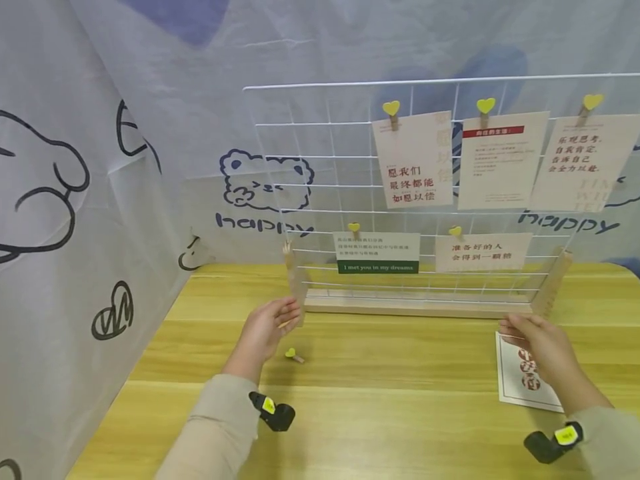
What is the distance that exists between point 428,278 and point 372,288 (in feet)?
0.379

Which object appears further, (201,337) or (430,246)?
(201,337)

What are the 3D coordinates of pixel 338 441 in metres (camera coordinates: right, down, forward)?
(0.029, 0.340, 0.508)

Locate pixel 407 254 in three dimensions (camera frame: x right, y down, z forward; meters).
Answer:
(0.147, 0.027, 0.551)

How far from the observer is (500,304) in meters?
0.630

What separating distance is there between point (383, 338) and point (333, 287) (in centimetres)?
15.1

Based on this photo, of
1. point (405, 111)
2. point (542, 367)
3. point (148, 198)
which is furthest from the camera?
point (148, 198)

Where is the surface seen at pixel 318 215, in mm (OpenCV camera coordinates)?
(-1, -56, 699)

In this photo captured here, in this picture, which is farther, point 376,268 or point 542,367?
point 376,268

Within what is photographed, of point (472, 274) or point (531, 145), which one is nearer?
point (531, 145)

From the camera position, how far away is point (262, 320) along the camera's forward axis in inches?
18.16

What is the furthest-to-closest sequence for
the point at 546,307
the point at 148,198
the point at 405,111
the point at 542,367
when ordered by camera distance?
the point at 148,198 → the point at 546,307 → the point at 405,111 → the point at 542,367

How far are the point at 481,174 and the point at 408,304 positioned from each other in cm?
33.3

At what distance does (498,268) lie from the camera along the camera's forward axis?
0.544 meters

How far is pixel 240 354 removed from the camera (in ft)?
1.420

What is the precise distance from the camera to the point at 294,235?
75.1 cm

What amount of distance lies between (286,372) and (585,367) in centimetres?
51.2

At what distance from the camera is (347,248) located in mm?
569

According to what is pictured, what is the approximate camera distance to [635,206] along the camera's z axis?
0.581 meters

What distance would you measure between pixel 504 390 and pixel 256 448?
1.329 feet

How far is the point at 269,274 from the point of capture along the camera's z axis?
839mm

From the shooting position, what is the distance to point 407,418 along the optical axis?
51.8cm

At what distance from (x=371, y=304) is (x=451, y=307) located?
0.518 feet
